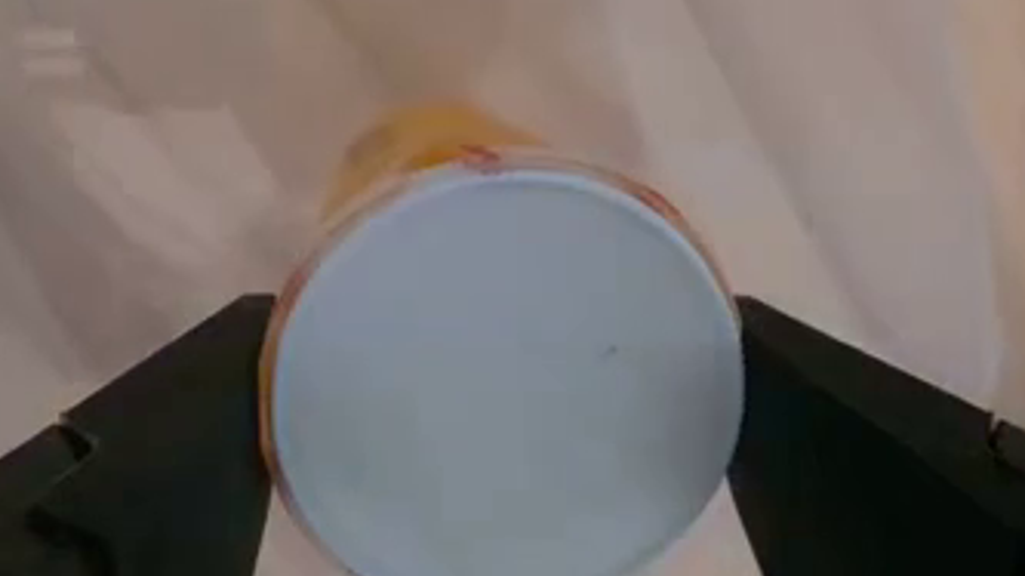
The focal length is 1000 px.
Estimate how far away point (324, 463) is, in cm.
9.0
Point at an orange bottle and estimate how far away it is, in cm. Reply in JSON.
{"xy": [497, 386], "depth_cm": 9.0}
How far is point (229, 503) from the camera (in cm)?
8.4
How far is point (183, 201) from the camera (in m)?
0.181
